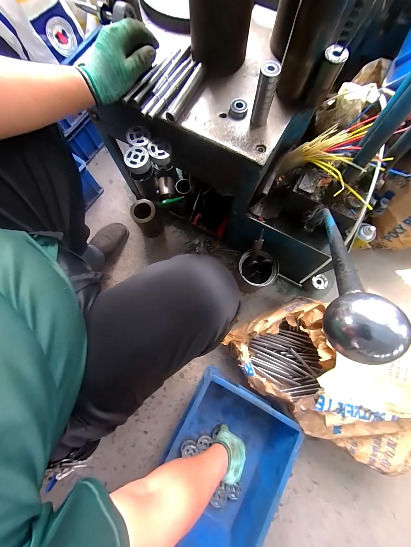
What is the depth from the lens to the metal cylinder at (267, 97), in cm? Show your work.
Opposite edges: (273, 60), (254, 128)
Physical size across the view ≈ 12.3 cm
Apparent size = √((273 - 254)² + (128 - 60)²) = 71 px
Focal length ≈ 200 px
Distance from the camera = focal length × physical size / apparent size = 200 × 12.3 / 71 = 34.6 cm
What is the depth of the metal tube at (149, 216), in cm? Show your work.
Opposite edges: (137, 200), (156, 237)
Physical size across the view ≈ 15.6 cm
Apparent size = √((156 - 137)² + (237 - 200)²) = 42 px
Distance from the camera = focal length × physical size / apparent size = 200 × 15.6 / 42 = 74.3 cm
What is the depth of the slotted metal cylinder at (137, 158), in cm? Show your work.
Opposite edges: (137, 146), (137, 175)
Physical size across the view ≈ 6.3 cm
Apparent size = 175 - 146 = 29 px
Distance from the camera = focal length × physical size / apparent size = 200 × 6.3 / 29 = 43.4 cm
